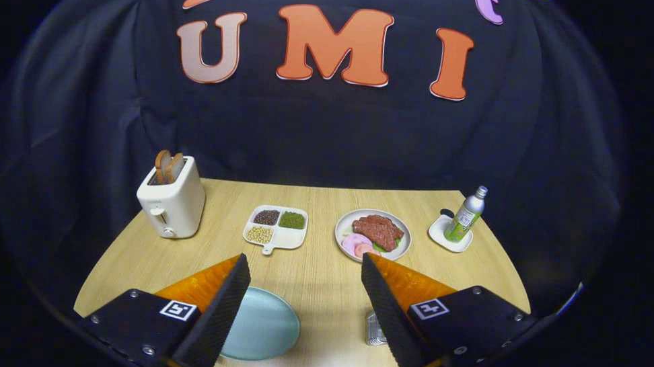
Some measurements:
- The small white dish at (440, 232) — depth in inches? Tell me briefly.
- 22.1 in, roughly.
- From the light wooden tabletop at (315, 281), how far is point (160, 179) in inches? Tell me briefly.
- 18.1 in
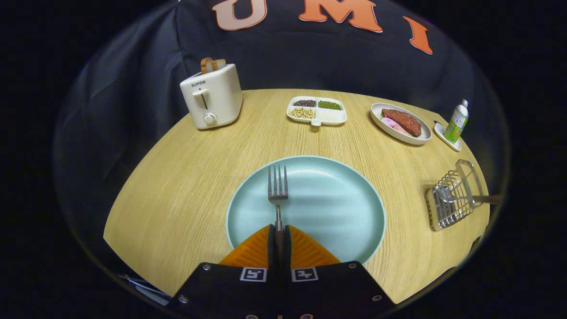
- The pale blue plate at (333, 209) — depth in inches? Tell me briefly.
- 7.8 in, roughly.
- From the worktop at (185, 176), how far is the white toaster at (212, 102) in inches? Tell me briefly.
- 8.0 in
